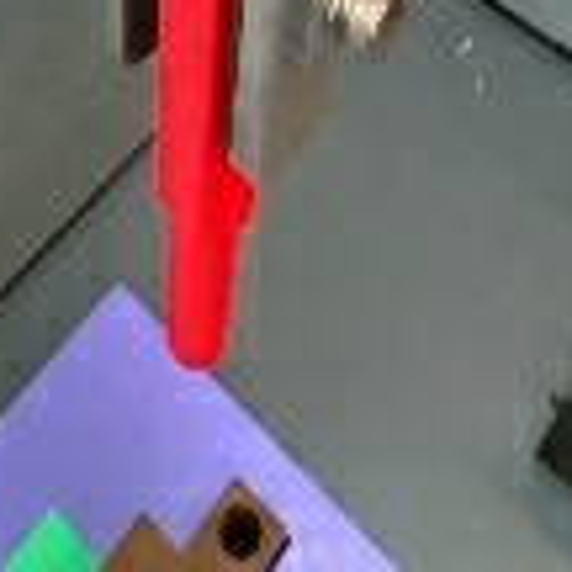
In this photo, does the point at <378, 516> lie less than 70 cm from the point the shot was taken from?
Yes

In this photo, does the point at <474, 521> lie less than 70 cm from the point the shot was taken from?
Yes

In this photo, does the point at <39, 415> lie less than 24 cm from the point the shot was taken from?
No

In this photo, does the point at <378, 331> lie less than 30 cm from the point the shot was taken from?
No

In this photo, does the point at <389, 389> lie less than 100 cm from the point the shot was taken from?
Yes

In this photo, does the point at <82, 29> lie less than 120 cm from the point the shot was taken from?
Yes

